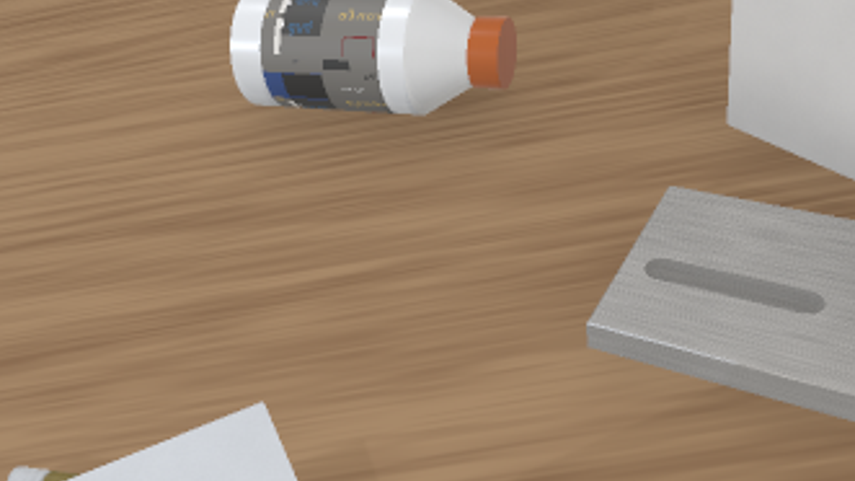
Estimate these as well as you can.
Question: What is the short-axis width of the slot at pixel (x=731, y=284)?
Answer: 0.4 inches

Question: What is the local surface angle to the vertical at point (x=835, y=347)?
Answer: 90°

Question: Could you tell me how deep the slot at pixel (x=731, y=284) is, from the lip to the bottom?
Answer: 0.4 inches

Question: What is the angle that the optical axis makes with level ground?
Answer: 38°

